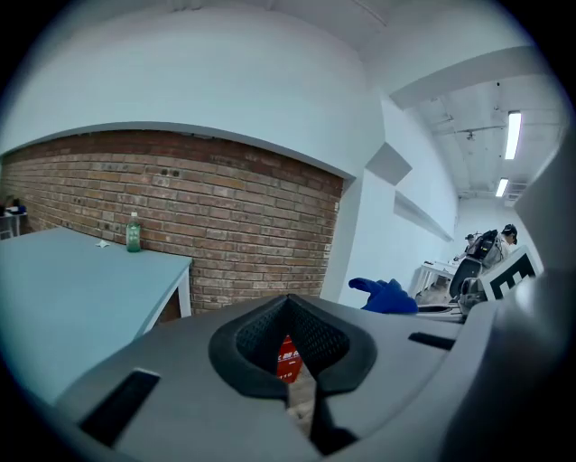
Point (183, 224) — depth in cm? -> 64.3 centimeters
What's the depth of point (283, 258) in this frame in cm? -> 88.2 centimeters
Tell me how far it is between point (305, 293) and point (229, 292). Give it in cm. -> 55.1 centimeters
